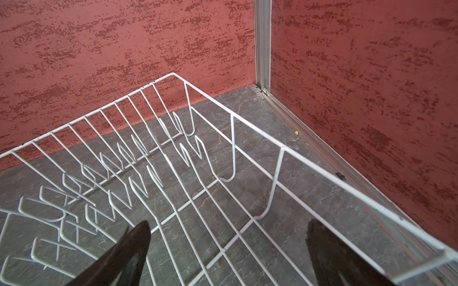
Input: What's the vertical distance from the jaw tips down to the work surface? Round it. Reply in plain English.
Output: The tips are 14 centimetres up.
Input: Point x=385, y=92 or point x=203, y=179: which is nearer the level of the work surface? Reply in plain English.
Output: Point x=203, y=179 is lower.
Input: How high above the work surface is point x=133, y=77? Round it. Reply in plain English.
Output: Its height is 10 centimetres.
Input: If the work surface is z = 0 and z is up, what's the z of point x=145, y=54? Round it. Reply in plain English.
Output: Its height is 14 centimetres.
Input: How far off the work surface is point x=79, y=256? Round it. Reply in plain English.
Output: It's 0 centimetres up.
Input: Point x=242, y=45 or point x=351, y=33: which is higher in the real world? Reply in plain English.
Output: It's point x=351, y=33.
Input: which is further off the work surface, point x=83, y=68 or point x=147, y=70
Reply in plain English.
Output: It's point x=83, y=68.
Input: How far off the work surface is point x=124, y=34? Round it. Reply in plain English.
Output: Its height is 18 centimetres.
